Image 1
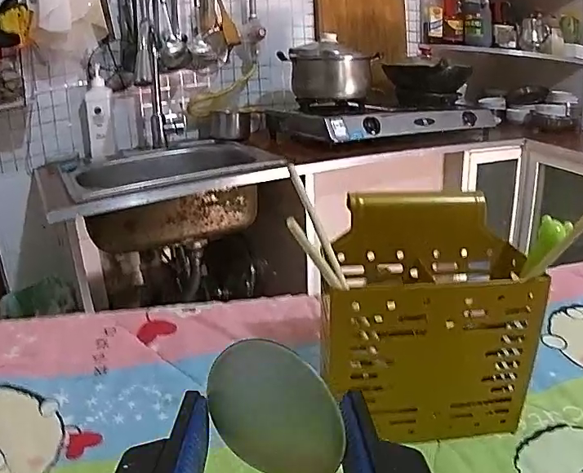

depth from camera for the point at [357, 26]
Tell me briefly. Its depth is about 1.82 meters.
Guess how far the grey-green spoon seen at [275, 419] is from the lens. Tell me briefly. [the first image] 0.11 meters or so.
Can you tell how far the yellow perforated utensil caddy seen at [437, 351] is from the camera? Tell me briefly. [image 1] Estimated at 0.32 meters.
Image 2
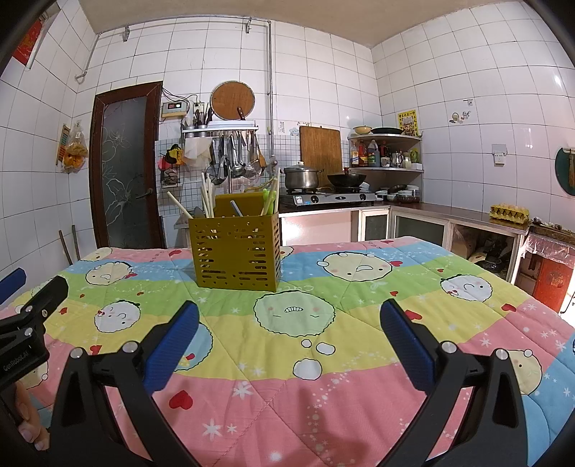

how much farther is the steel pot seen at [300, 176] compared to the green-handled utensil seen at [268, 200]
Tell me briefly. By about 1.16 meters.
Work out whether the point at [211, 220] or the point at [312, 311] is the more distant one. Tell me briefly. My answer is the point at [211, 220].
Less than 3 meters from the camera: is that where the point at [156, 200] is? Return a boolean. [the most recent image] true
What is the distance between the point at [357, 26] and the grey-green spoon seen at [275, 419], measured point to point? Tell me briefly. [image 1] Close to 1.93 meters.
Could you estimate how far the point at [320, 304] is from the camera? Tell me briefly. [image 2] Looks like 0.32 meters.
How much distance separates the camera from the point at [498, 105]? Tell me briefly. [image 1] Roughly 2.05 meters from the viewpoint.
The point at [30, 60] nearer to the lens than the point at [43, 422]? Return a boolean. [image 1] false
